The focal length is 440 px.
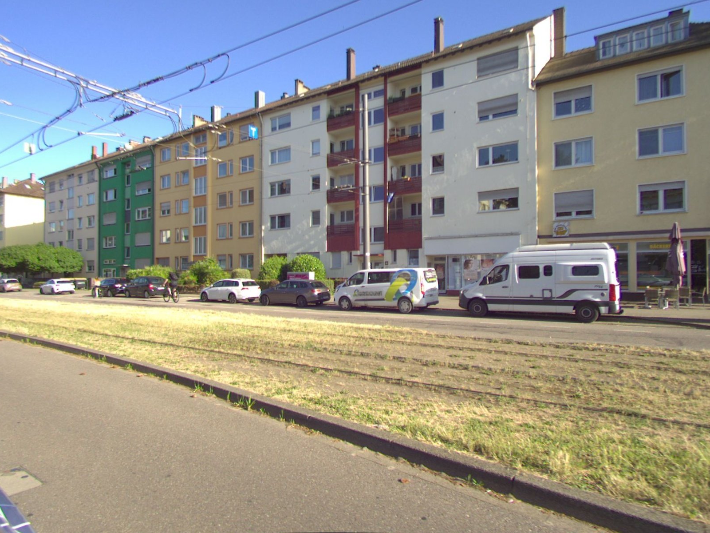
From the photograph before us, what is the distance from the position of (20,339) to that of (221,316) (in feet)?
15.4

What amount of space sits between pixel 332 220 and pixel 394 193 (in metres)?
6.42

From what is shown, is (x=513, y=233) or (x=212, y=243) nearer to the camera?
(x=513, y=233)

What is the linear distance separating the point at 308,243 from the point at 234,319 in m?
24.0

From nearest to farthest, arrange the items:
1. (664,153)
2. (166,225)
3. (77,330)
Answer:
(77,330) < (664,153) < (166,225)

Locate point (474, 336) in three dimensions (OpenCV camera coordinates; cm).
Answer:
(244, 139, 921)

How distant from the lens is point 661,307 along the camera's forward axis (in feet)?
61.1

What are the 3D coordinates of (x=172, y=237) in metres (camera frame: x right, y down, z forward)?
(-19.10, -2.92, 45.49)

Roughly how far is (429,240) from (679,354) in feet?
73.7

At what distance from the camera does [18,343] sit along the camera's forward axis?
840 centimetres

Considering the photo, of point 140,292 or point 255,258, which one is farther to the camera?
point 255,258

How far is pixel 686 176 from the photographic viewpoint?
2268 centimetres

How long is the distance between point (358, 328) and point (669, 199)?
21237 mm

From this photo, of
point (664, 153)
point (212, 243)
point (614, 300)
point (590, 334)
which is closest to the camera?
point (590, 334)

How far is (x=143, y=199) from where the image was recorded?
48.5 metres

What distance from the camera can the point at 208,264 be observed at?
1504 inches

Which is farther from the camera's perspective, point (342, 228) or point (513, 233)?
point (342, 228)

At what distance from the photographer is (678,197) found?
26780mm

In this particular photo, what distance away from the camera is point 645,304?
64.1 feet

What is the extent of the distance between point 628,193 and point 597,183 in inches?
60.5

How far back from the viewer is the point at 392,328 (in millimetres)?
10252

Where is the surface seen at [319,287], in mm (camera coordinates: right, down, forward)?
(-1934, 1103, 23644)

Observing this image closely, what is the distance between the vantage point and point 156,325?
10.1 meters
